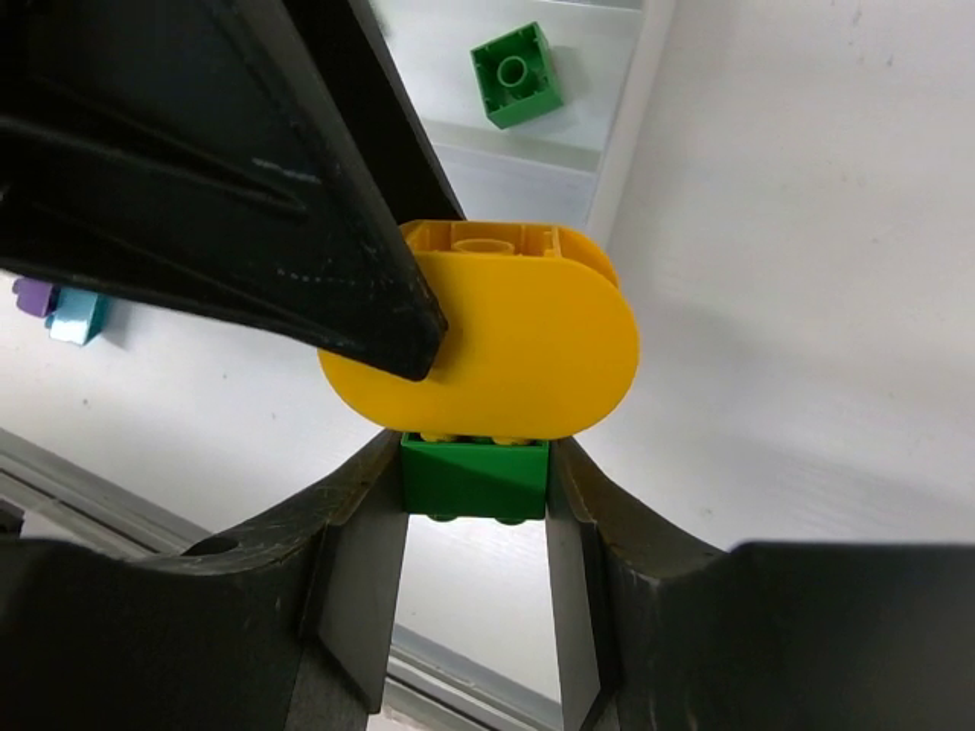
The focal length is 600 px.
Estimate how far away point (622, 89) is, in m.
0.23
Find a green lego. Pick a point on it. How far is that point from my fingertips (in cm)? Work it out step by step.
Where the fingertips would meet: at (477, 438), depth ≈ 14.9 cm
Green lego: at (512, 64), depth ≈ 25.9 cm
Forward = object depth - fingertip depth = 25.9 - 14.9 = 11.0 cm
Right of the fingertips ≈ 1.1 cm
Down from the fingertips ≈ -14.8 cm
Distance = √(forward² + right² + down²) = √(11.0² + 1.1² + (-14.8)²) = 18.5 cm
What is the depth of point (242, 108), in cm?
8.6
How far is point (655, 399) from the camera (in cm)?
27.0
